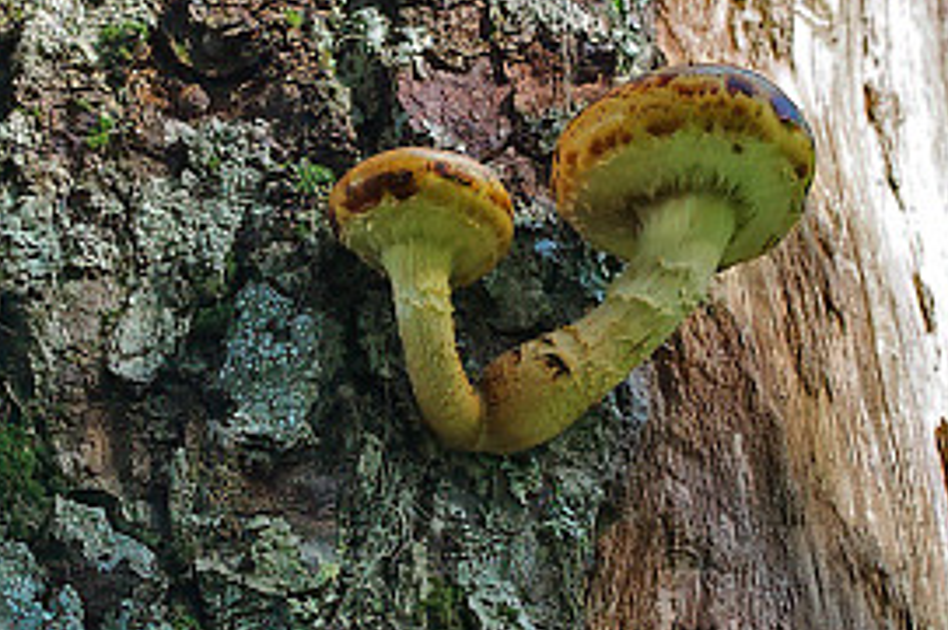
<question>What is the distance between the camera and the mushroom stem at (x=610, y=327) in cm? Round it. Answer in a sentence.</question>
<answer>The camera is 60 cm from the mushroom stem at (x=610, y=327).</answer>
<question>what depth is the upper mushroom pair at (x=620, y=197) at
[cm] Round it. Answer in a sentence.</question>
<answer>The depth is 61 cm.</answer>
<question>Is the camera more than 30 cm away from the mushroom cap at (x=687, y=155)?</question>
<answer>Yep</answer>
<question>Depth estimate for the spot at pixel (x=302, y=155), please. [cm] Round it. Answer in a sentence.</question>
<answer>That's 63 cm.</answer>
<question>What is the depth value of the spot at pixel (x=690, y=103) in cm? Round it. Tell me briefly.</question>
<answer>59 cm, roughly.</answer>
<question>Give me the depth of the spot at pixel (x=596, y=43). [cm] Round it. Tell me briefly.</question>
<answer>Roughly 67 cm from the viewpoint.</answer>
